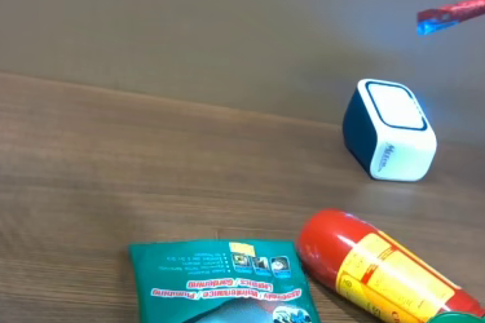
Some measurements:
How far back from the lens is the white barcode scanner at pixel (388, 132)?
I'd estimate 506 millimetres.
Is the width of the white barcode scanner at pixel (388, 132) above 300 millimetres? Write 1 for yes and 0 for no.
0
